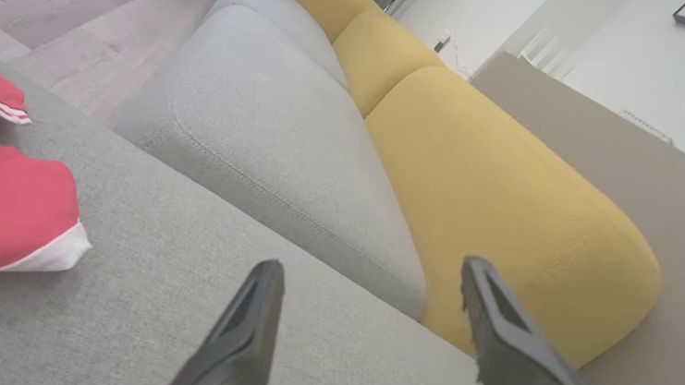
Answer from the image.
Nearer to camera: the spot at pixel (117, 28), or the spot at pixel (69, 193)? Reply in plain English.
The spot at pixel (69, 193), it seems.
Is the spot at pixel (393, 261) less than 2 m out from the lens?
yep
Estimate the true distance between the spot at pixel (122, 57) and the spot at pixel (393, 261). I need it in m. Reply in plain English.
1.14 m
